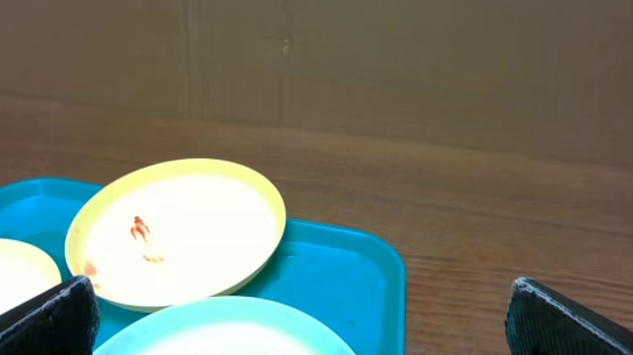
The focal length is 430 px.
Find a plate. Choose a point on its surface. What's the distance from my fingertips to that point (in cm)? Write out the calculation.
Where the fingertips would meet: pixel (299, 300), depth ~ 9.5 cm
Plate: pixel (222, 338), depth ~ 28.9 cm
Forward = object depth - fingertip depth = 28.9 - 9.5 = 19.4 cm
Right of the fingertips ~ -5.2 cm
Down from the fingertips ~ 9.7 cm
Straight-line distance = sqrt(forward**2 + right**2 + down**2) = sqrt(19.4**2 + (-5.2)**2 + 9.7**2) = 22.3 cm
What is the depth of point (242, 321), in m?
0.296
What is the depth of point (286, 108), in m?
0.649
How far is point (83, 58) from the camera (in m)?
0.692
